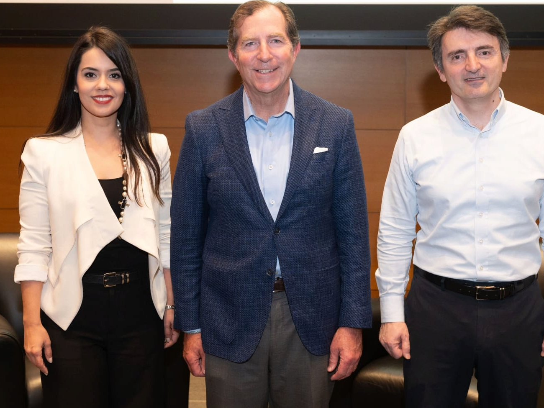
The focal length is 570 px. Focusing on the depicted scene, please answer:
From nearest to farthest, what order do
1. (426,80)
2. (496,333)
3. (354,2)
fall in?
(496,333) < (354,2) < (426,80)

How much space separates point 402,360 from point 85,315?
61.1 inches

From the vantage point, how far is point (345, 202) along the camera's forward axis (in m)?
1.84

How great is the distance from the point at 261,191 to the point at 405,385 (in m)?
0.87

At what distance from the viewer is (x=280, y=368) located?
72.3 inches

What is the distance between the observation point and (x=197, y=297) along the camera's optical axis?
6.21ft

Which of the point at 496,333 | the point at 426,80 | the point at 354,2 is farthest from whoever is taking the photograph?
the point at 426,80

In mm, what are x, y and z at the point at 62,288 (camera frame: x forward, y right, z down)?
(1882, -678, 273)

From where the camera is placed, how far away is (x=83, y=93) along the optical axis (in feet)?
6.47

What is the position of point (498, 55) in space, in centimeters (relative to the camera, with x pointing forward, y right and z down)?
(190, 76, -50)

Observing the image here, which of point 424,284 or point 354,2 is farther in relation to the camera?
point 354,2

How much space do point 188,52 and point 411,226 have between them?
3.15m

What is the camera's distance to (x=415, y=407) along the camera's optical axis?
1.94m

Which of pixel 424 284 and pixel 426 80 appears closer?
pixel 424 284

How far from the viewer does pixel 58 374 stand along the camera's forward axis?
6.12ft

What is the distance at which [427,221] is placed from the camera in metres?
1.97

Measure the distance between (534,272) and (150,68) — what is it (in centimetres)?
358

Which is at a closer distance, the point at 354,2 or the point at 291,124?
the point at 291,124

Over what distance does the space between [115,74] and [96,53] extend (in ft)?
0.30

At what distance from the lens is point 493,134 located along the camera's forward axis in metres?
1.92

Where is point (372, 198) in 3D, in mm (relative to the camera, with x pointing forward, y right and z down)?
(4780, 843, -42)

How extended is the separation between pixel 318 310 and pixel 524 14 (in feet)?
9.57

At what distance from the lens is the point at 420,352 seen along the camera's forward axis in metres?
1.91
